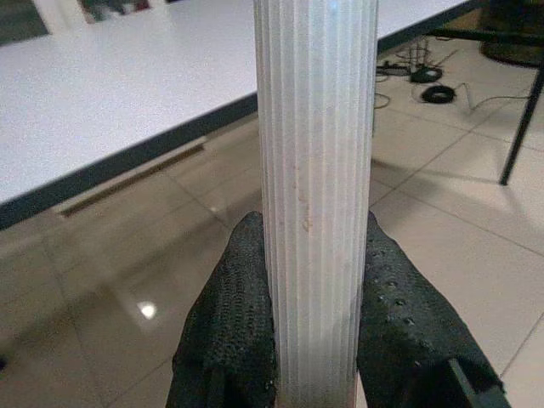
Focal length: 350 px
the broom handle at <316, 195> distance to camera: 6.1 cm.
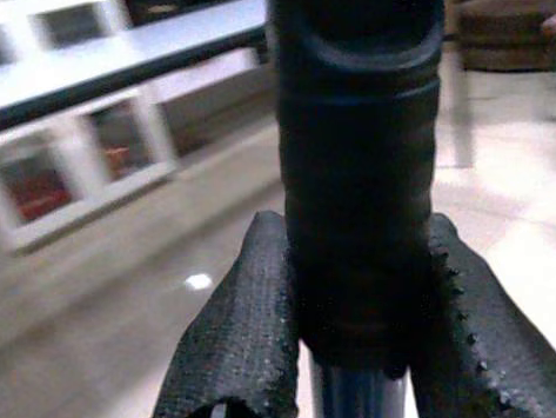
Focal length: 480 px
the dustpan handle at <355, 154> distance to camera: 6.2 cm.
